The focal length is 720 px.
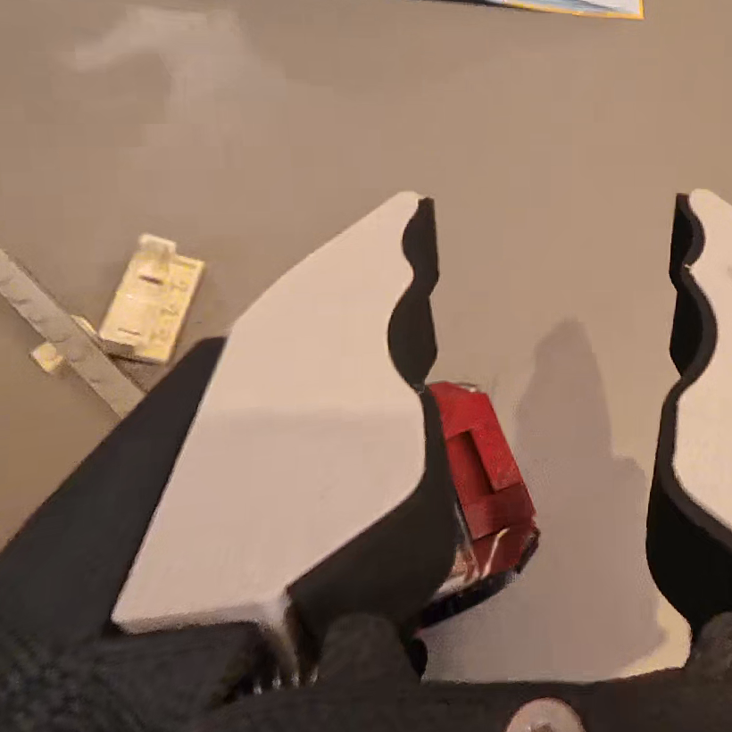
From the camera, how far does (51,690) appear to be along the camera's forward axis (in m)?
0.070

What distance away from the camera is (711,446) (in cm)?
7.2

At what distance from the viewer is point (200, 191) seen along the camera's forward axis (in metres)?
0.257

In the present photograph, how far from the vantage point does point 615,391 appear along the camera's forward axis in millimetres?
212

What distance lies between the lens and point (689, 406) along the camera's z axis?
77mm

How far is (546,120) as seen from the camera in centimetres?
24.5
